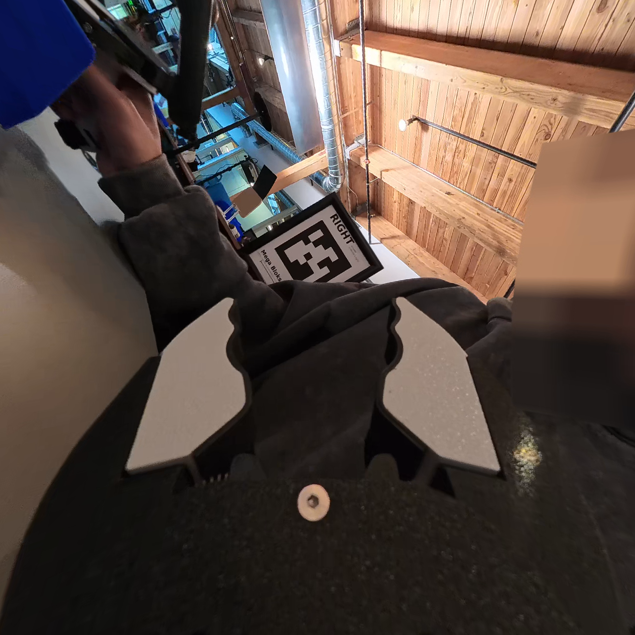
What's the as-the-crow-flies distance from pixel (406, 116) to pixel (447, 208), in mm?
About 1292 mm apart.
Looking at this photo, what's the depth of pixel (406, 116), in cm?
330 cm from the camera.
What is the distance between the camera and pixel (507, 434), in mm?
It's 64 mm away.
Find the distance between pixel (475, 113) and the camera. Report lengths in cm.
About 256 cm from the camera.
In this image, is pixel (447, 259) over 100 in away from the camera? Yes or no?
Yes.
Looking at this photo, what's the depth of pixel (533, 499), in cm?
Somewhere near 5 cm.
